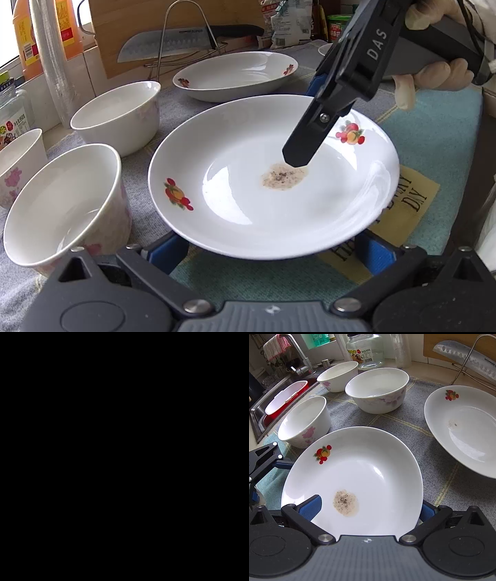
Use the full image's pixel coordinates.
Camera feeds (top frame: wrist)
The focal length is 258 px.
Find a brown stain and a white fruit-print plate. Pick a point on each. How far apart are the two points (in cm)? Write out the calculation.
Brown stain: at (282, 176), depth ≈ 20.4 cm
White fruit-print plate: at (261, 186), depth ≈ 19.6 cm
Gap across the image ≈ 1.8 cm
Depth gap = 20.4 - 19.6 = 0.8 cm
Total distance = √(gap across the image² + depth gap²) = √(1.8² + 0.8²) = 2.0 cm
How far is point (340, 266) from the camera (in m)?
0.145
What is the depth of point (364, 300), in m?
0.062
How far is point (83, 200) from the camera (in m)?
0.170
